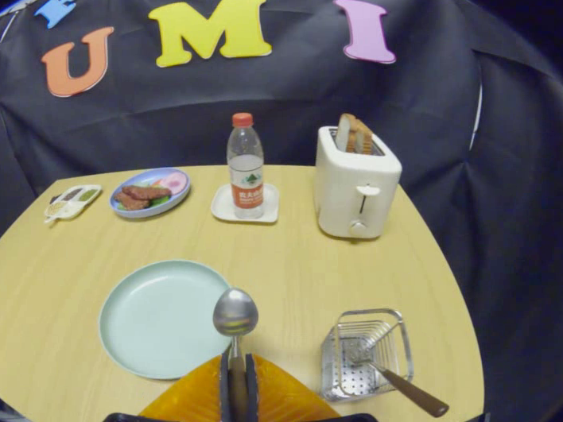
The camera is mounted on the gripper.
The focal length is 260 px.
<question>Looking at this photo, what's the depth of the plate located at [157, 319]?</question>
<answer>approx. 30.0cm</answer>
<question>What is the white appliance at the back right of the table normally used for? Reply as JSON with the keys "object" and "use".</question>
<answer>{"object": "toaster", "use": "toasting slices of bread"}</answer>
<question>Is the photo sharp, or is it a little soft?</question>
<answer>The photo is a little soft, with fine details such as the small print on the label hard to make out.</answer>
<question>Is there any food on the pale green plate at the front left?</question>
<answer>No, it's empty.</answer>
